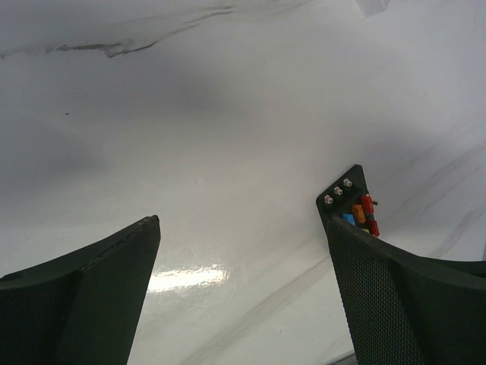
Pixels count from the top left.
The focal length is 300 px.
For the fingers to line up with the dark red fuse at column 367, row 201, the hand should shift 5.0 inches to the right.
The remaining forward travel before the fingers are even with the dark red fuse at column 367, row 201 is 3.5 inches.
